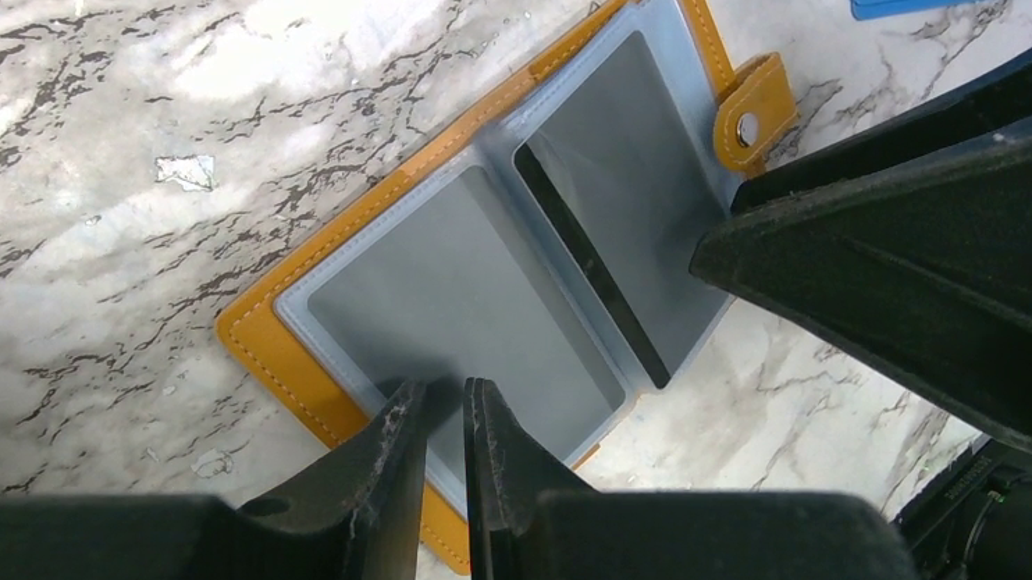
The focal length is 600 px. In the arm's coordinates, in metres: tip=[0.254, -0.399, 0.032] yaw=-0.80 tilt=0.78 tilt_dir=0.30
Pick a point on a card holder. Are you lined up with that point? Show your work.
Card holder: pixel (495, 270)
Where the gripper would land if lowered vertically: (440, 385)
Gap right in the image ≈ 0.014 m
Gap up in the image ≈ 0.029 m
Image right, in the arm's axes = (cos(yaw), sin(yaw)) = (cos(-0.80), sin(-0.80)) = (0.697, -0.717)
Image up, in the arm's axes = (-sin(yaw), cos(yaw)) = (0.717, 0.697)
Move = gap right · image right + gap up · image up = 0.014 · (0.697, -0.717) + 0.029 · (0.717, 0.697) = (0.031, 0.010) m
New position = tip + move = (0.254, -0.399) + (0.031, 0.010) = (0.285, -0.389) m
Length of the move = √(0.031² + 0.010²) = 0.033 m
Lined up (within 0.02 m)? 0.033 ≥ 0.02, so no
